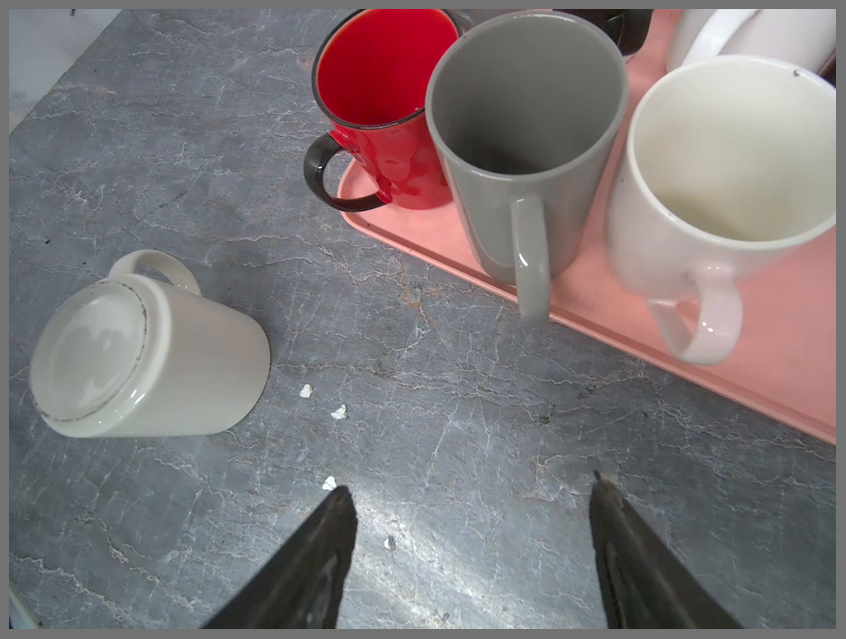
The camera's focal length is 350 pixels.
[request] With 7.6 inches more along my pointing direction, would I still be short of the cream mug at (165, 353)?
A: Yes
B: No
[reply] B
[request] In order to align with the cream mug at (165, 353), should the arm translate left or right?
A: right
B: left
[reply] B
